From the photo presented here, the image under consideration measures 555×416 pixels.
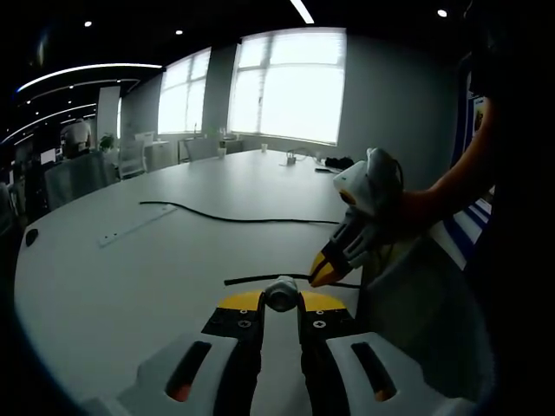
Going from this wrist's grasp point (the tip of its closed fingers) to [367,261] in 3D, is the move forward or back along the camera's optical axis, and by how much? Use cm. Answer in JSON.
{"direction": "forward", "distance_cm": 9.6}

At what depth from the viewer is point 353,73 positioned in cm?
180.7

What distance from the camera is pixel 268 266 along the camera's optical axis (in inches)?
14.48

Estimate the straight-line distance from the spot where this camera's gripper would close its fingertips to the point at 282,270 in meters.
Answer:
0.25

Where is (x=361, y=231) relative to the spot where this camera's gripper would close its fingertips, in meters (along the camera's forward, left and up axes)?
(0.115, -0.105, 0.030)

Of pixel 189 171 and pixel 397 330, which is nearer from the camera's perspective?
pixel 397 330

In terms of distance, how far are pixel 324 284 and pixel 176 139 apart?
14.677 ft

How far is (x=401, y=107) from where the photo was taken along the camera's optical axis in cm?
170.1

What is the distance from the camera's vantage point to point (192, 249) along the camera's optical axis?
1.252 ft

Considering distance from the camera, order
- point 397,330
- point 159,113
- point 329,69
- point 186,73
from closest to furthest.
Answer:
point 397,330
point 329,69
point 186,73
point 159,113

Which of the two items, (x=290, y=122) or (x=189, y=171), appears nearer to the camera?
(x=189, y=171)

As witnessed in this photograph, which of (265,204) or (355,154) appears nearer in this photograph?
(265,204)

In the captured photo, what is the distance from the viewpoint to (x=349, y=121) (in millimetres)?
2105

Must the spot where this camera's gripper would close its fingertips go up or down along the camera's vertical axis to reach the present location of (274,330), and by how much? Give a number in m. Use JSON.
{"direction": "down", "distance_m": 0.122}

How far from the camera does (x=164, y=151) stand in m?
2.91

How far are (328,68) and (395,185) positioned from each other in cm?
272.7

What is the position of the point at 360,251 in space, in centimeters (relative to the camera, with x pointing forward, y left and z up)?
(21.7, -10.2, -5.3)

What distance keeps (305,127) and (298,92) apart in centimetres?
57.5

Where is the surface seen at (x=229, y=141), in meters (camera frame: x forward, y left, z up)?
(2.678, 0.805, 1.084)

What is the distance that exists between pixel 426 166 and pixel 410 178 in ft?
0.94

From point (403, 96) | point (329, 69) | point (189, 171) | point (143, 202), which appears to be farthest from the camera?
point (329, 69)

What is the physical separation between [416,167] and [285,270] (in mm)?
2411

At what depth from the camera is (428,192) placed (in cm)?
19.2

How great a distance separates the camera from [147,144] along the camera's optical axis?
2.63 meters

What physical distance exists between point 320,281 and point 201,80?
13.780ft

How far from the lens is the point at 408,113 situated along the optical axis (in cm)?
168.5

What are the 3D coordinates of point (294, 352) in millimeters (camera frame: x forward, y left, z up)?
(202, -19, -199)
